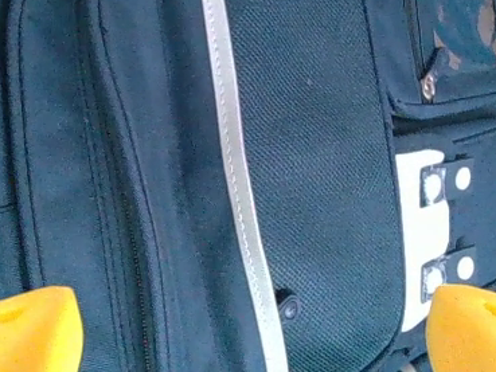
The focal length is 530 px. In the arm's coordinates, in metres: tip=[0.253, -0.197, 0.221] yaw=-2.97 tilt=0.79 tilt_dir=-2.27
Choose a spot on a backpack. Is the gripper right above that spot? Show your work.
Backpack: at (200, 86)
Where the gripper would land: (44, 212)
Gap right in the image ≈ 0.057 m
Gap up in the image ≈ 0.047 m
Image right, in the arm's axes = (cos(yaw), sin(yaw)) = (cos(-2.97), sin(-2.97)) = (-0.985, -0.171)
Image up, in the arm's axes = (-sin(yaw), cos(yaw)) = (0.171, -0.985)
Move = gap right × image right + gap up × image up = 0.057 × (-0.985, -0.171) + 0.047 × (0.171, -0.985) = (-0.048, -0.056) m
Target = tip + move = (0.253, -0.197) + (-0.048, -0.056) = (0.205, -0.253) m
Length of the move = √((-0.048)² + (-0.056)²) = 0.074 m
Lined up (within 0.02 m)? 0.074 ≥ 0.02, so no
